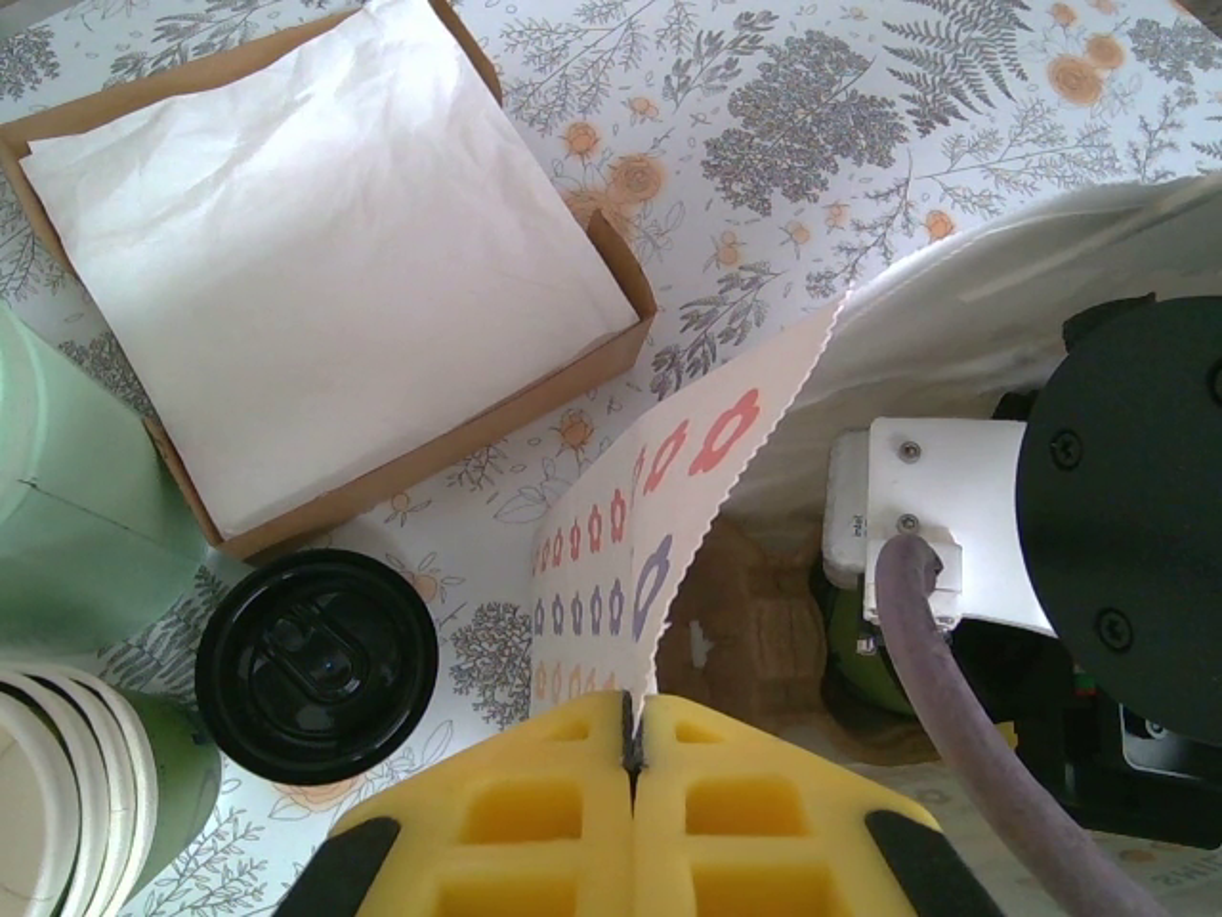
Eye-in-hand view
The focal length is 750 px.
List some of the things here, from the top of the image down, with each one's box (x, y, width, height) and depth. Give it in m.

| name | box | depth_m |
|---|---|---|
| cardboard tray | [0, 0, 657, 560] | 0.350 |
| white paper napkin | [23, 0, 613, 537] | 0.328 |
| light green container | [0, 304, 206, 355] | 0.242 |
| brown cardboard cup carrier | [657, 516, 279, 250] | 0.321 |
| black plastic lid | [197, 550, 242, 235] | 0.306 |

